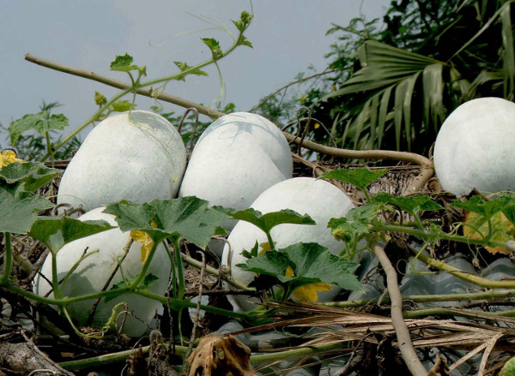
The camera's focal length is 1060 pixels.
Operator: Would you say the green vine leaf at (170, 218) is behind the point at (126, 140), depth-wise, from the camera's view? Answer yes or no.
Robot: No.
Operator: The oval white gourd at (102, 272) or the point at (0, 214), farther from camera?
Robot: oval white gourd at (102, 272)
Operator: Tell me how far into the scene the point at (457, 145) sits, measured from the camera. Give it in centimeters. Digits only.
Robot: 267.1
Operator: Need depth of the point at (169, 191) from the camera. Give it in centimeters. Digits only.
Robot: 266.1
